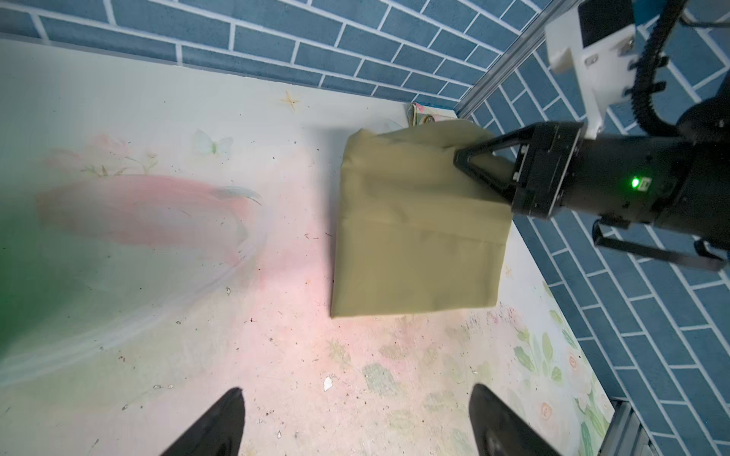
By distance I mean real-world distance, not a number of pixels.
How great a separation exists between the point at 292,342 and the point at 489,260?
0.776 feet

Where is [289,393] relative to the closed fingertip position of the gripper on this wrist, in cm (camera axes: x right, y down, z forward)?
(-6.5, 8.5, 15.7)

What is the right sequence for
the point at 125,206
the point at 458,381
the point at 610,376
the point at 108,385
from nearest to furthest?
the point at 108,385 → the point at 125,206 → the point at 458,381 → the point at 610,376

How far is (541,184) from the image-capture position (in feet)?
0.631

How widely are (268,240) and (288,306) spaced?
73mm

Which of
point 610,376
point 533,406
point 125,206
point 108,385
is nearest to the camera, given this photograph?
point 108,385

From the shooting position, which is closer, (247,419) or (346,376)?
(247,419)

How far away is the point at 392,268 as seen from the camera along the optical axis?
30.3 centimetres

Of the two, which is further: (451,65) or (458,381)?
(451,65)

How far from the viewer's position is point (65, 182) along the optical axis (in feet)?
0.732

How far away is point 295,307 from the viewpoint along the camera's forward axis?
0.283 m

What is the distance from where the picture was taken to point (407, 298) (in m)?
0.316

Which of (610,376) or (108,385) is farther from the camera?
(610,376)

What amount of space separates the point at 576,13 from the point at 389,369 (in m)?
0.342

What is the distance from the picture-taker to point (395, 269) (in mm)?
303

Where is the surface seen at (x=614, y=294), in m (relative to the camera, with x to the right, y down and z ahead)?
(0.538, 0.094, 0.533)

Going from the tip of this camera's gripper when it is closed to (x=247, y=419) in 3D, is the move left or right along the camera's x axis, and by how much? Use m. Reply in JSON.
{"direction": "left", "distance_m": 0.096}

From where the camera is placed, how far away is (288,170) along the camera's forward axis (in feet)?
1.119

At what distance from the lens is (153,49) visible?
0.326 metres

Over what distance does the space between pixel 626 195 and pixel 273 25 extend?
43.7cm

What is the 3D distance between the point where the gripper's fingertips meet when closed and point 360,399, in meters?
0.218

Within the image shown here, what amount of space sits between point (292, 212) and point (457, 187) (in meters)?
0.194

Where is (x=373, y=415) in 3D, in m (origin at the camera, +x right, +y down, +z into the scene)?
(0.019, 0.177, 0.284)

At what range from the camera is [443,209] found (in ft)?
0.897

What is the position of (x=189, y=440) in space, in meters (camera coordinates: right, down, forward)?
(-0.045, 0.049, 0.068)

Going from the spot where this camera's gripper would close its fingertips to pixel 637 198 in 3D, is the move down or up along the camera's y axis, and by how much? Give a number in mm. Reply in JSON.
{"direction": "up", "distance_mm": 80}

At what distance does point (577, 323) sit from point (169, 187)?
0.812 m
